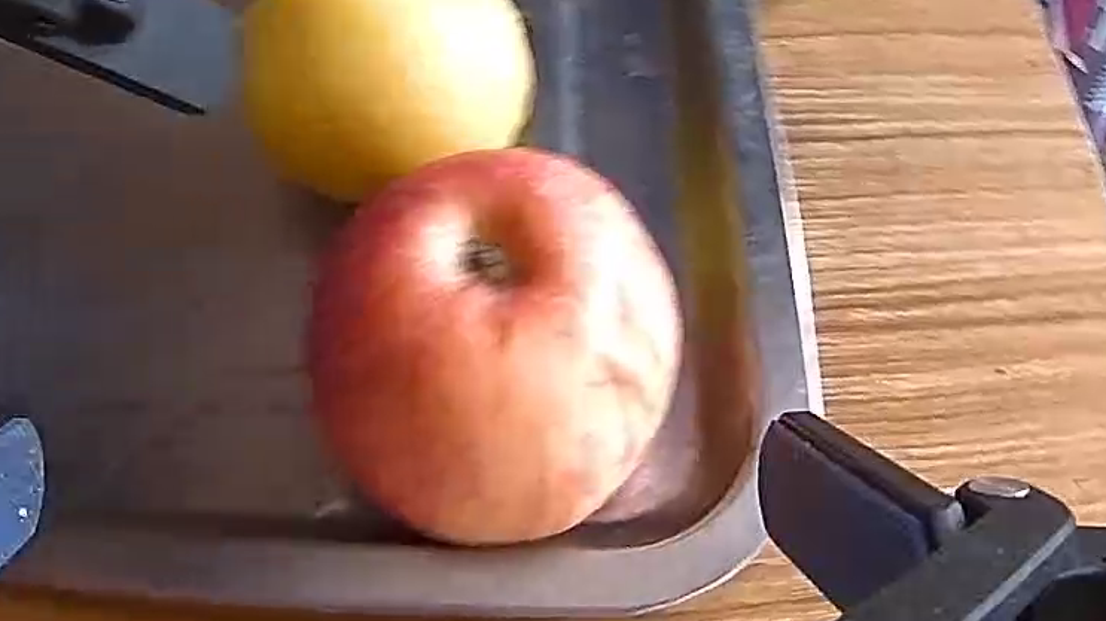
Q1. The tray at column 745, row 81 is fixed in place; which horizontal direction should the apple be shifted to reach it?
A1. right

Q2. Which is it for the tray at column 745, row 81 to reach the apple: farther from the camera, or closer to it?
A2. closer

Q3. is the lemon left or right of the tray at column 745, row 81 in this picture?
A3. left

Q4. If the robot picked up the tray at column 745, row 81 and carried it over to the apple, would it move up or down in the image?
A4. down

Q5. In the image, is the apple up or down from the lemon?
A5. down

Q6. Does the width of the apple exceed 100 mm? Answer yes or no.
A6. no

